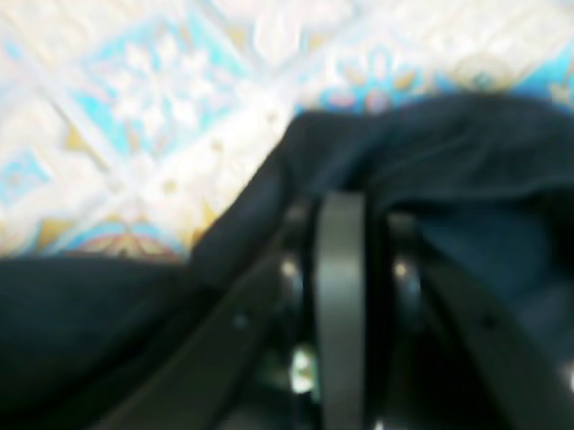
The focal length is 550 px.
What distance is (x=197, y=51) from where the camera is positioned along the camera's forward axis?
13.16 inches

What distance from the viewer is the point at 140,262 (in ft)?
0.85

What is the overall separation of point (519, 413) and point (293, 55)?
11.62 inches

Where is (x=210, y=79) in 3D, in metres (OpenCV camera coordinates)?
(-0.041, -0.075, 0.325)

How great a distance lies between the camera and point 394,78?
32.0cm

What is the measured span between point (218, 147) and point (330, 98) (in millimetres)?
68

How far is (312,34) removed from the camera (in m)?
0.34

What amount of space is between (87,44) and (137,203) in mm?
110

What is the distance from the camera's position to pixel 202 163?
11.75 inches

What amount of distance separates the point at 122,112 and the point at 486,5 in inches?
8.91

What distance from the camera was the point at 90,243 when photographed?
0.28 m

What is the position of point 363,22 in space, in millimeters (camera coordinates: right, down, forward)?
(47, -115, 341)

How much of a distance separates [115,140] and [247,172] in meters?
0.07

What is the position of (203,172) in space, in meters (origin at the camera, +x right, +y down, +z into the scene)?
(-0.042, -0.021, 0.296)

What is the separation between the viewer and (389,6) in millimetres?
346

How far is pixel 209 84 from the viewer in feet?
1.06

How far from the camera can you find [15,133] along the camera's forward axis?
312mm

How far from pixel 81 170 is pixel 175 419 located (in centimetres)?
25.5
